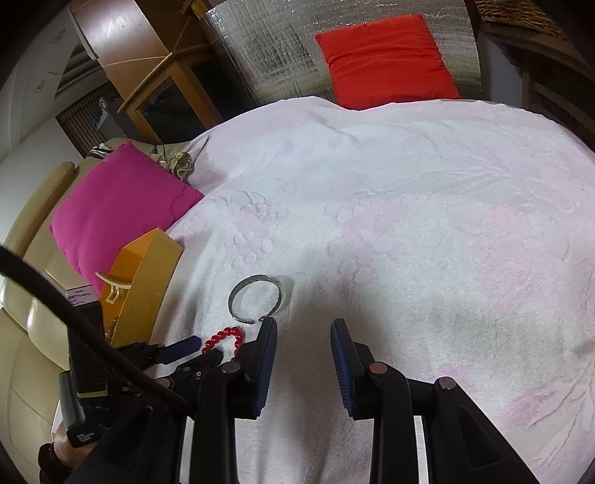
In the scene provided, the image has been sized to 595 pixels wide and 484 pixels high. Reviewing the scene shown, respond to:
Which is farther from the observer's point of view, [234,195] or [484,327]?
[234,195]

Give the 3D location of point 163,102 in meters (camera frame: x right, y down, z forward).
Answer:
(-0.567, -0.609, 0.738)

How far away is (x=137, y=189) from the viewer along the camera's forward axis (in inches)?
18.41

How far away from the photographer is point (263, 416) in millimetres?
154

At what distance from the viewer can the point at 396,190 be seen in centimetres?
25.5

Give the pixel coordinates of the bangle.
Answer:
[254,298]

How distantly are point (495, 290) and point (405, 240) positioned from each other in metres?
0.101

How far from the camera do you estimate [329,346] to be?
0.581 ft

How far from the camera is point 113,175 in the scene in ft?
1.489

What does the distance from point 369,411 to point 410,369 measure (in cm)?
10.3

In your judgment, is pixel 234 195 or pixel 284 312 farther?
pixel 234 195

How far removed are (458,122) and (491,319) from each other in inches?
14.90

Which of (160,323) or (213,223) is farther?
(213,223)

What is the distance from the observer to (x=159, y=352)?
0.187 metres

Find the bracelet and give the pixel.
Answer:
[225,339]

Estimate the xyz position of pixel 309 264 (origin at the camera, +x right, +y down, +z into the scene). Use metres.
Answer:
(0.013, 0.024, 0.247)

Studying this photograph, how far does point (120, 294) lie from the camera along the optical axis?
0.358 meters

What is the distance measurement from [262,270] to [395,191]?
0.184 metres

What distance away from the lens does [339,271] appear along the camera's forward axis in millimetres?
225
